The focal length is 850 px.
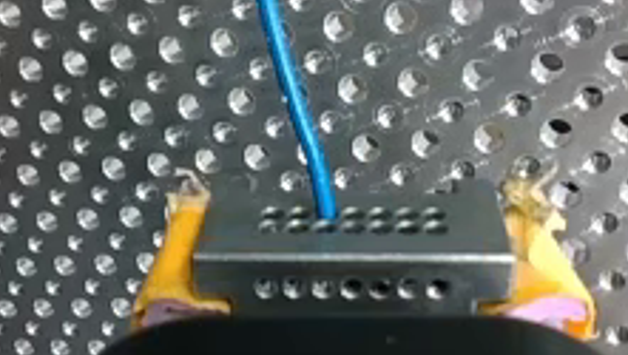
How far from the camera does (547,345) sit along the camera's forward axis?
8.3 cm

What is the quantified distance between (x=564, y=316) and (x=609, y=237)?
15.0 cm

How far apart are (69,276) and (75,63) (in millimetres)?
94

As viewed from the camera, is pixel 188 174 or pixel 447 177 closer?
pixel 447 177

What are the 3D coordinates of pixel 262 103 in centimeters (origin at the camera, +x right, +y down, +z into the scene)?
(-1.7, -2.4, 27.7)

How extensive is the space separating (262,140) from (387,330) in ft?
0.661

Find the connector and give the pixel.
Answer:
(345, 271)

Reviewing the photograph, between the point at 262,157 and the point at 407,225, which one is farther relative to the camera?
the point at 262,157

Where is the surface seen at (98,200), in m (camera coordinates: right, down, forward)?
(-0.081, 0.009, 0.324)

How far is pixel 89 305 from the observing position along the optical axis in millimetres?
351

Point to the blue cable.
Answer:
(279, 41)

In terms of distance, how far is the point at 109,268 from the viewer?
33.9 cm

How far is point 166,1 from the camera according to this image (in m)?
0.274

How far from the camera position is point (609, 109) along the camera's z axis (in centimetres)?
23.6

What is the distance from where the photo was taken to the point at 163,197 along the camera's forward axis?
1.022ft

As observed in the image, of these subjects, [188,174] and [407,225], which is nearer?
[407,225]

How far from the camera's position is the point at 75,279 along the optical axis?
0.347 metres

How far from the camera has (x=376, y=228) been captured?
115 mm
